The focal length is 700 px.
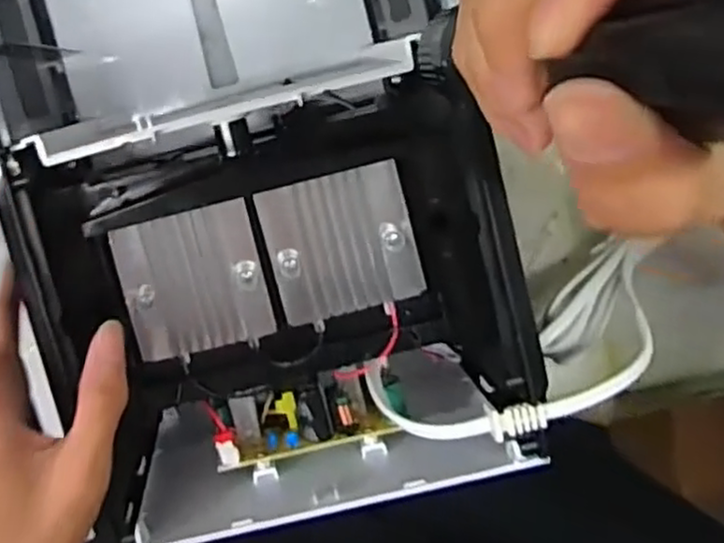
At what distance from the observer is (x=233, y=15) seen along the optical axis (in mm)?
394

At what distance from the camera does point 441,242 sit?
369 mm

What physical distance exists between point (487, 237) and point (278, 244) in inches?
3.92

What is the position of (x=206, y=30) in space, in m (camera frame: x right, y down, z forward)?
(-0.093, -0.146, 0.395)

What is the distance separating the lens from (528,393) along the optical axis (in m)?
0.33

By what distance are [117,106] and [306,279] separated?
0.16 m

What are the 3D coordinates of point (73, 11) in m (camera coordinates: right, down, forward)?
(-0.170, -0.154, 0.373)

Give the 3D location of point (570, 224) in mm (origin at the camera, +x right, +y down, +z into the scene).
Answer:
(119, -32, 449)

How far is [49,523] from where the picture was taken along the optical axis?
11.14 inches

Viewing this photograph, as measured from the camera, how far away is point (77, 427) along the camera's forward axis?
0.28m

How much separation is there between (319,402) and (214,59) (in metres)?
0.20

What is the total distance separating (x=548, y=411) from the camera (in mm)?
337

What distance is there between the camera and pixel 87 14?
37.7 centimetres

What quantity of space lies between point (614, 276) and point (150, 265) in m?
0.25

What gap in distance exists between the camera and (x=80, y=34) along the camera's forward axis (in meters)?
0.38

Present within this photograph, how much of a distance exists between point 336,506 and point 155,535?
8.5cm

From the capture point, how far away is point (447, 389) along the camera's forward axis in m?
0.45

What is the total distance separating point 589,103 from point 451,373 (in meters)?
0.34
